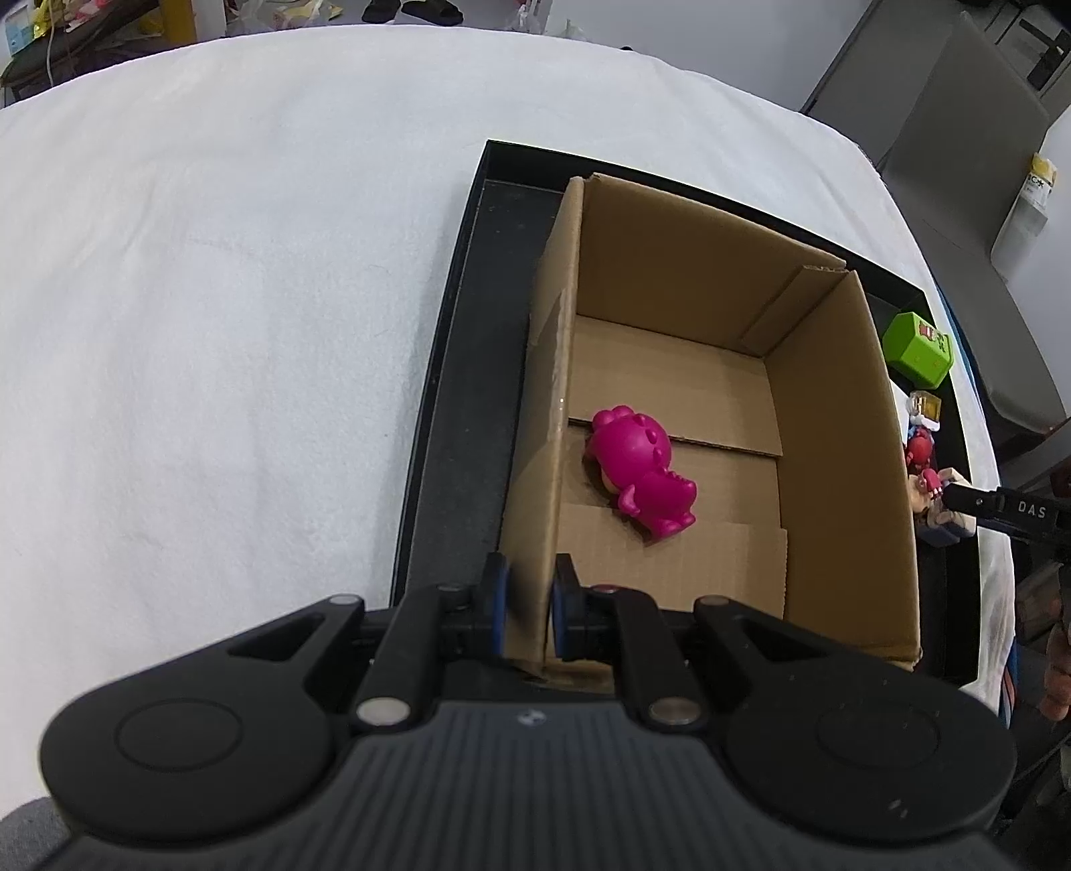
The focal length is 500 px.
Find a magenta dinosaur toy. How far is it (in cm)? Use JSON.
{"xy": [630, 449], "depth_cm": 20.2}
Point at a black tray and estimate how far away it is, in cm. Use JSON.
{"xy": [466, 425], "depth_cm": 23.6}
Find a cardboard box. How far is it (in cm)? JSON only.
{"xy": [671, 307], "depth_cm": 24.8}
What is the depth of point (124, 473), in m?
0.192
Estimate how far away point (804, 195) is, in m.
0.392
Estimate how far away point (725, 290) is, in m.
0.232
